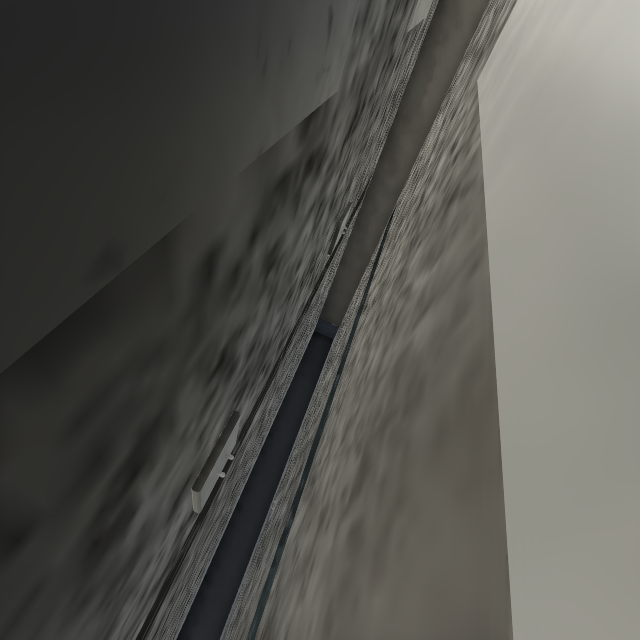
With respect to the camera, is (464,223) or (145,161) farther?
(464,223)

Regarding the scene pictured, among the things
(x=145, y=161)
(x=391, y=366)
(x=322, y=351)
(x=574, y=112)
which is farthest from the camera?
(x=322, y=351)

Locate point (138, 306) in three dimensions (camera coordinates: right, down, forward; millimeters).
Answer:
(-56, -4, 108)

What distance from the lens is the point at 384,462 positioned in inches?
8.30

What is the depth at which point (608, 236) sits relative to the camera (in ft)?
0.323

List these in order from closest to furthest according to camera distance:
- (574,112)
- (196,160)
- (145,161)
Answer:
(145,161), (196,160), (574,112)

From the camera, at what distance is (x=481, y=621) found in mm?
87

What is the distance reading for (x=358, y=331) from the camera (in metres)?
0.711

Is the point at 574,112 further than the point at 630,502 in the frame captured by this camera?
Yes

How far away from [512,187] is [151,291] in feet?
0.611

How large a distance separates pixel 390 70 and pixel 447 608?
1.959ft

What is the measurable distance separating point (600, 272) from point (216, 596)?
1.416m

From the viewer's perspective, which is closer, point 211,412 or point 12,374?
point 12,374

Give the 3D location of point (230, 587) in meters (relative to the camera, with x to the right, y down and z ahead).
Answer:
(-0.292, 0.873, 1.136)

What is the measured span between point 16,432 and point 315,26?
18.7cm

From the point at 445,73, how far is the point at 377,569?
4.046 ft

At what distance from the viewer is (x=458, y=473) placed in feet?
0.410

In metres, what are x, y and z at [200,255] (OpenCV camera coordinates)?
(-0.047, -0.025, 0.136)

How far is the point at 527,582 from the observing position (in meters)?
0.078

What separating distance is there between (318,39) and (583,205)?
0.458 feet

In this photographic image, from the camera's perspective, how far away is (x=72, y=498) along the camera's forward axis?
0.380 feet

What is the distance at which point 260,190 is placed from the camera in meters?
0.173

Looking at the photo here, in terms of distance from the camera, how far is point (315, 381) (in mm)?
1723
